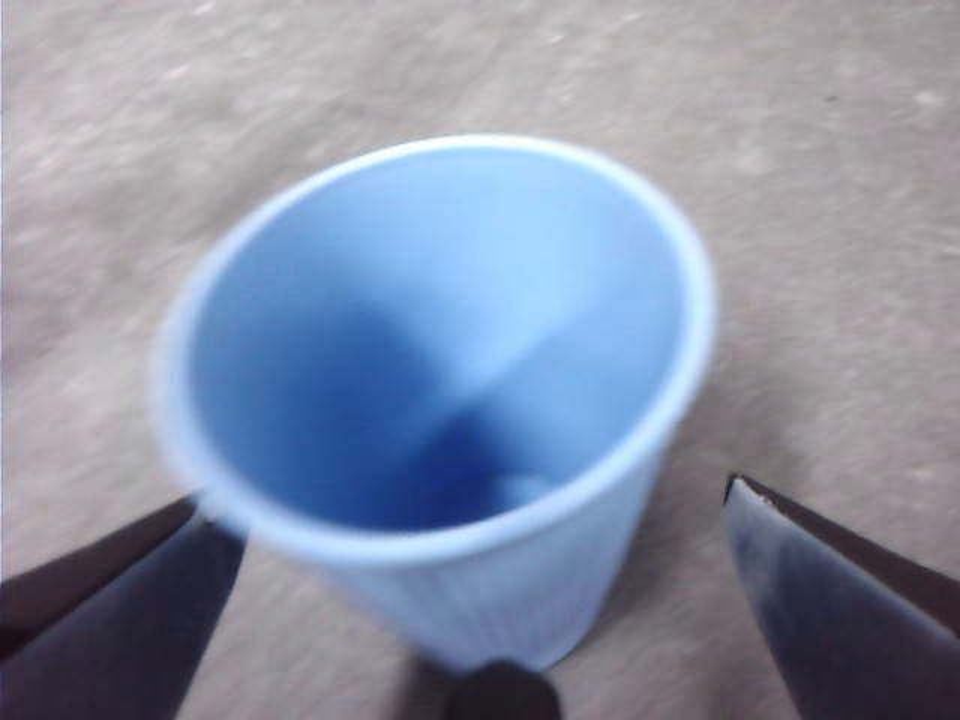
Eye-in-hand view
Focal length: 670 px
From the end effector fingertips to the cup near (428,371) it is 2.9 cm.
